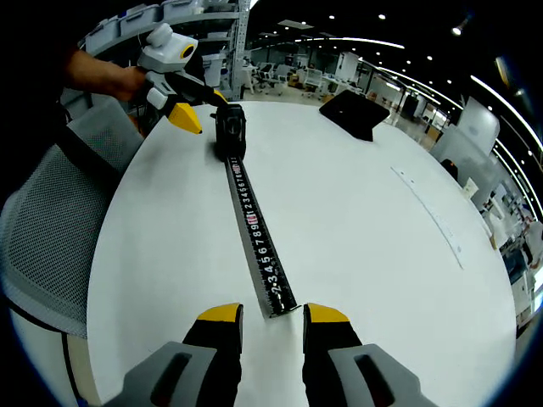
The point at <307, 198> is how far from the camera?
A: 69mm
B: 243mm
C: 105mm
D: 159mm
Answer: B
How far off is the point at <295, 258> from the point at <411, 264>?
A: 176mm
B: 377mm
Answer: A
Distance of the point at <231, 114> from the lens?
A: 508mm
B: 737mm
C: 350mm
D: 241mm
Answer: D
How far is the point at <229, 198> from where the picture was taken?
A: 225mm
B: 130mm
C: 75mm
Answer: A
What distance separates the point at <295, 258> from the camera?
A: 183mm
B: 774mm
C: 89mm
D: 377mm
Answer: A
distance camera the point at <318, 134>
A: 398mm
B: 734mm
Answer: A
